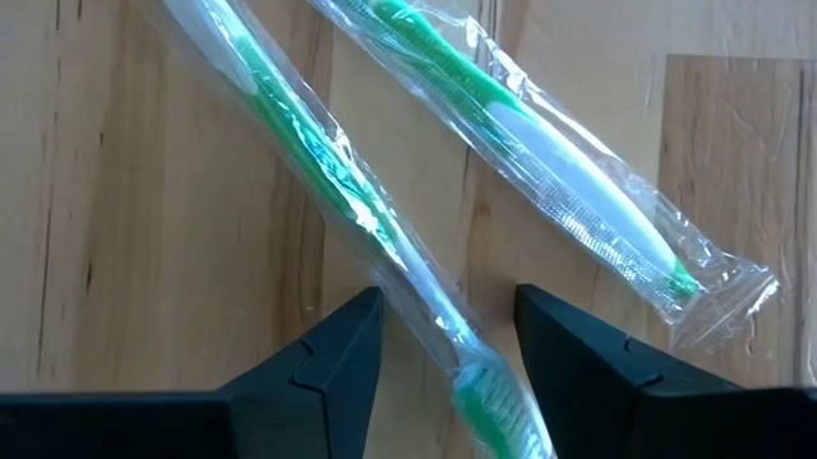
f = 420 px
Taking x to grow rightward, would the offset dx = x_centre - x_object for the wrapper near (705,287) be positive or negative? negative
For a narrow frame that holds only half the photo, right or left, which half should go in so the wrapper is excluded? left
